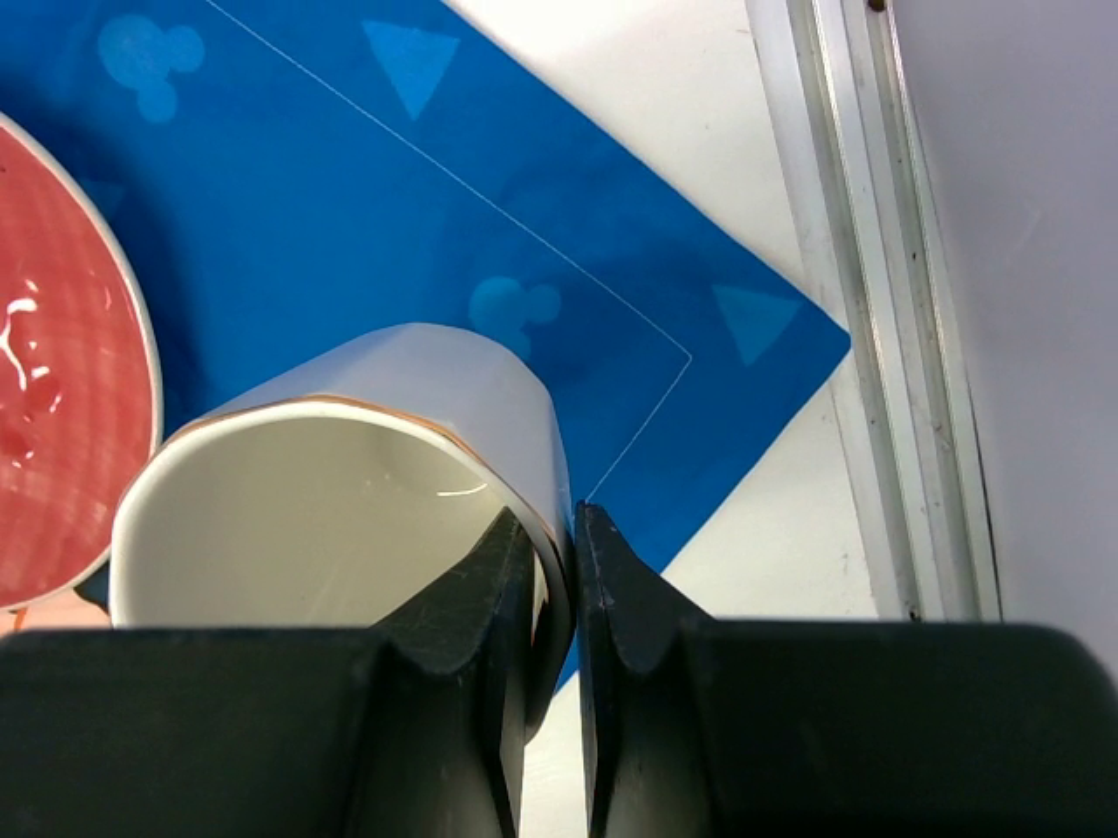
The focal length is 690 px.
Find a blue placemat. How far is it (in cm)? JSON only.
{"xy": [311, 175], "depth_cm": 25.1}
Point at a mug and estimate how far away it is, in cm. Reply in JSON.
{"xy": [327, 493], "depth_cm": 17.5}
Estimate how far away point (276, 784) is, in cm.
3.1
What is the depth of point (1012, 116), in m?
0.226
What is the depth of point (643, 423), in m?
0.277
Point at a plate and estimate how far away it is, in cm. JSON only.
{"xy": [79, 365], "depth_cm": 26.0}
